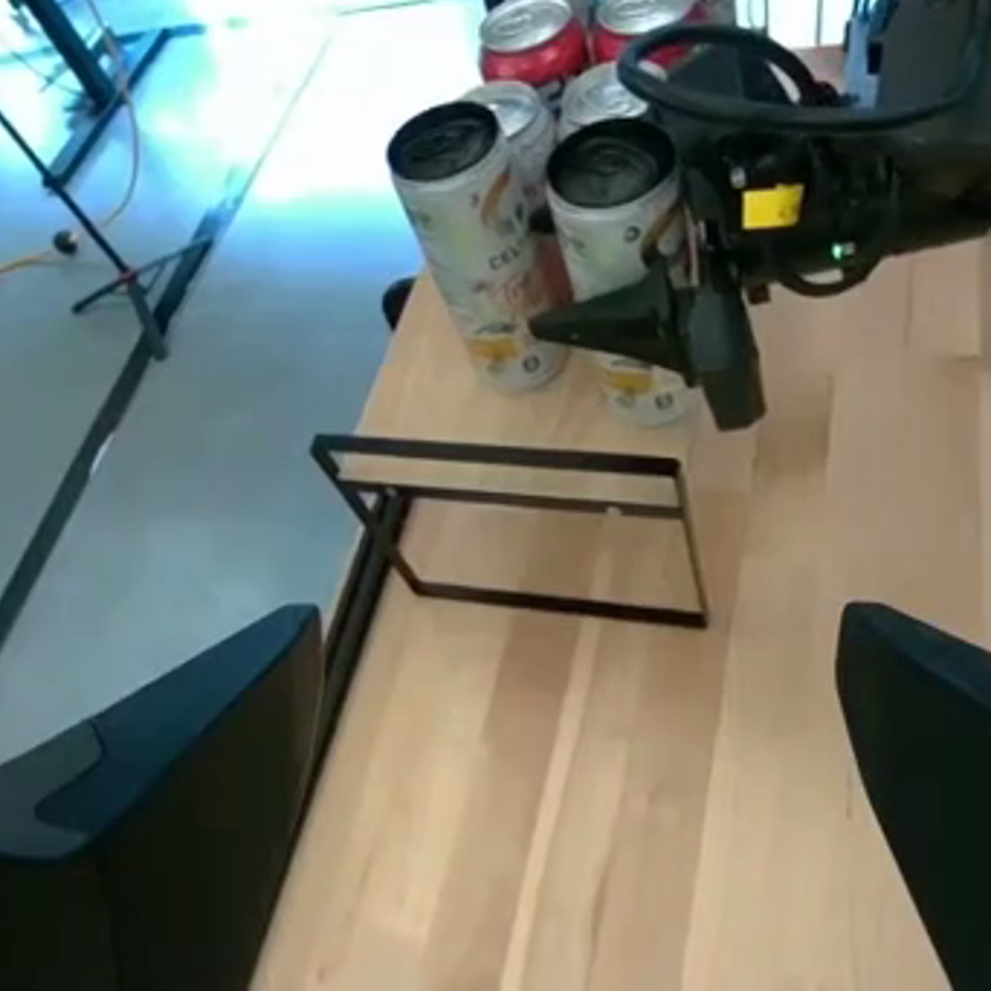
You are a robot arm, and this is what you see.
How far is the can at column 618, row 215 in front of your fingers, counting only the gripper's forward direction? 32.5 cm
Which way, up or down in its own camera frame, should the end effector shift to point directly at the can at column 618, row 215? Up
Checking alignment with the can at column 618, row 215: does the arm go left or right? Right
